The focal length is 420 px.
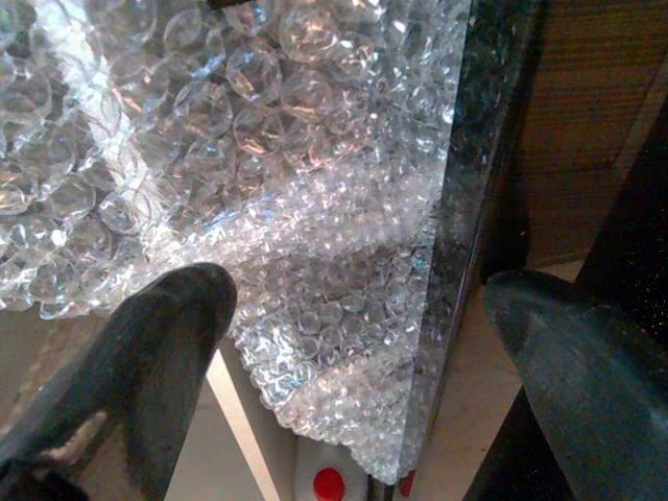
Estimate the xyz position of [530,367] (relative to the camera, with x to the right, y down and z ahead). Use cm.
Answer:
(3.7, 2.3, 7.9)

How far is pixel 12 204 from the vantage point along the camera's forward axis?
0.091 meters

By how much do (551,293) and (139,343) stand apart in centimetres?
6.7

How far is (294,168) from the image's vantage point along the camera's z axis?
0.335ft

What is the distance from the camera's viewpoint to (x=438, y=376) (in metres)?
0.127

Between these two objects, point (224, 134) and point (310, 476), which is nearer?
point (224, 134)

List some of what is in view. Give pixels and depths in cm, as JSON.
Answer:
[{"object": "bubble wrap", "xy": [260, 209], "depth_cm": 11.0}]

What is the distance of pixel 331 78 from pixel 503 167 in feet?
0.127

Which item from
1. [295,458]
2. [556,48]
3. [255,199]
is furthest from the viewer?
[295,458]

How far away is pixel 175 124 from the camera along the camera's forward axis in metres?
0.086

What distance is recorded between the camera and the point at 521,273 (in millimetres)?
82

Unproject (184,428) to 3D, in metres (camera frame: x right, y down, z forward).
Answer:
(-0.031, 0.037, 0.086)

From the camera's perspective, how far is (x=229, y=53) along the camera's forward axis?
7.8 centimetres

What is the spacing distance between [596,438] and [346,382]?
0.302 feet

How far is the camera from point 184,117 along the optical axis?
0.085m

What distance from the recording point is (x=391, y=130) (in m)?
0.094

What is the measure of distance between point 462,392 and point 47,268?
117mm

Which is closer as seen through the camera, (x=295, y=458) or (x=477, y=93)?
(x=477, y=93)
